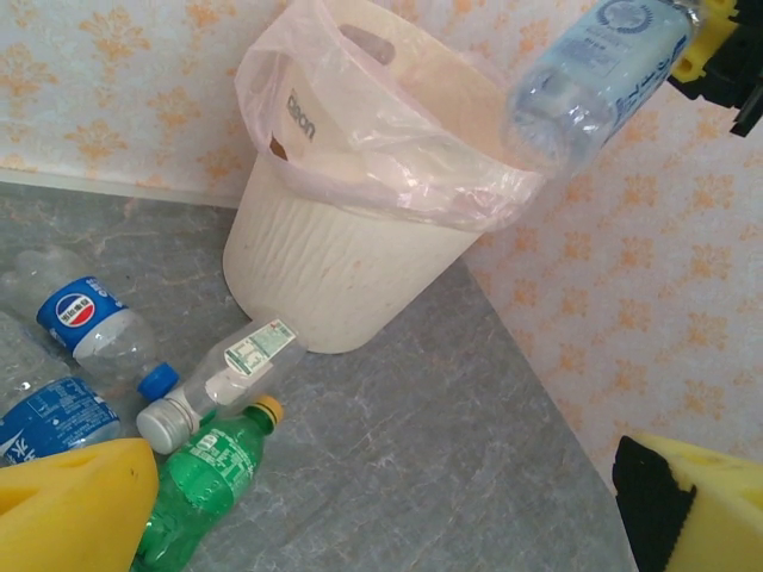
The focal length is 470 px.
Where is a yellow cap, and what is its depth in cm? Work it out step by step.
Pixel: (268, 404)
Opposite edges: (259, 397), (281, 418)
Span in the image = √((281 − 259)² + (418 − 397)²) = 30 px
Real span ≈ 2.8 cm
Distance = focal length × real span ÷ span in the image = 470 × 2.8 ÷ 30 = 43.9 cm
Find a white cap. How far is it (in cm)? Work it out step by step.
Pixel: (165, 423)
Opposite edges: (150, 405), (182, 443)
Span in the image = √((182 − 150)² + (443 − 405)²) = 50 px
Real span ≈ 3.9 cm
Distance = focal length × real span ÷ span in the image = 470 × 3.9 ÷ 50 = 36.7 cm
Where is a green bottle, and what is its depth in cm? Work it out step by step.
Pixel: (208, 476)
Opposite edges: (169, 457), (231, 507)
Span in the image = √((231 − 169)² + (507 − 457)²) = 80 px
Real span ≈ 5.8 cm
Distance = focal length × real span ÷ span in the image = 470 × 5.8 ÷ 80 = 34.1 cm
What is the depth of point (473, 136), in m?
0.552
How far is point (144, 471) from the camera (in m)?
0.092
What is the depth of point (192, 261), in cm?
53.2
